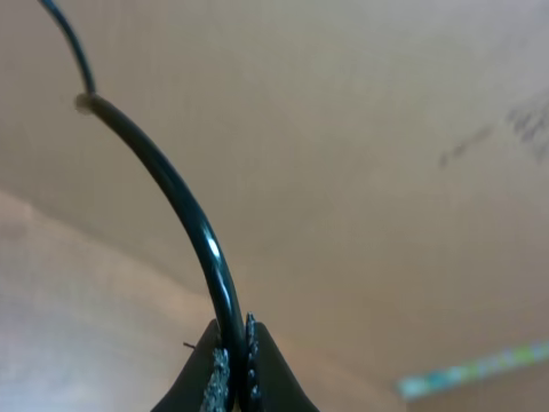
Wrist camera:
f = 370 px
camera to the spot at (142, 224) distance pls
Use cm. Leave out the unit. 64.2
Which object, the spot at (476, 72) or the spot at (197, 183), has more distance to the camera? spot at (197, 183)
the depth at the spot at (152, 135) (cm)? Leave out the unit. 52.4
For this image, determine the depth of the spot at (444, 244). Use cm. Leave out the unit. 69.4
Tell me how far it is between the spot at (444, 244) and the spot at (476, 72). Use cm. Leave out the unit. 32.0
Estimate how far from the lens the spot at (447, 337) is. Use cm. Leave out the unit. 92.6
